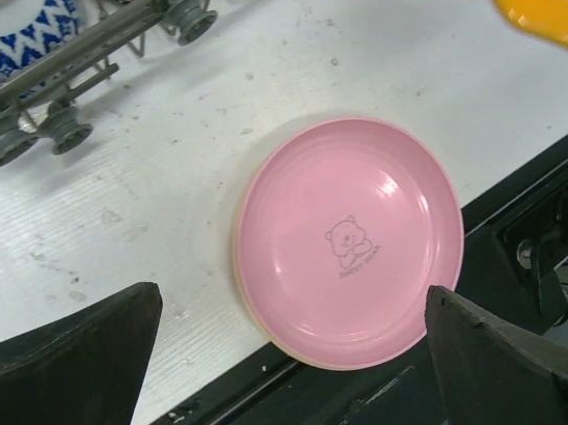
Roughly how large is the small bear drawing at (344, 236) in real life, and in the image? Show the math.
Real size ≈ 3.3 cm
Opposite edges: (335, 225), (358, 255)
Size in the image = √((358 - 335)² + (255 - 225)²) = 38 px
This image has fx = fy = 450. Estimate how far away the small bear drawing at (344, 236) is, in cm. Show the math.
Distance from the camera = focal length · real size / size in the image = 450 · 3.3 / 38 = 39.1 cm
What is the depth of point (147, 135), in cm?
33.0
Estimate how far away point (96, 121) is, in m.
0.317
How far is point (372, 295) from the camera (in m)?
0.387
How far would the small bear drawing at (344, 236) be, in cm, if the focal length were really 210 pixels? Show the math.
Distance from the camera = focal length · real size / size in the image = 210 · 3.3 / 38 = 18.2 cm
